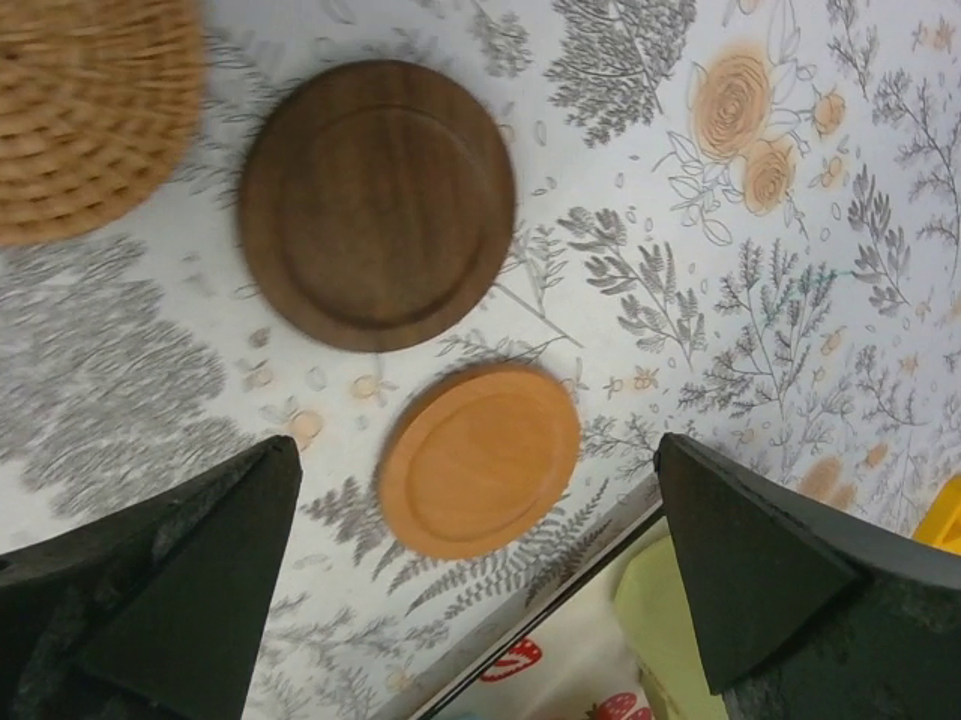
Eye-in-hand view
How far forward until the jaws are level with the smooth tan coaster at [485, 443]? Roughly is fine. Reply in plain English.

60 millimeters.

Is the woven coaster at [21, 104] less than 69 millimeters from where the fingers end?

no

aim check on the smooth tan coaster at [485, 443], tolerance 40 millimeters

no

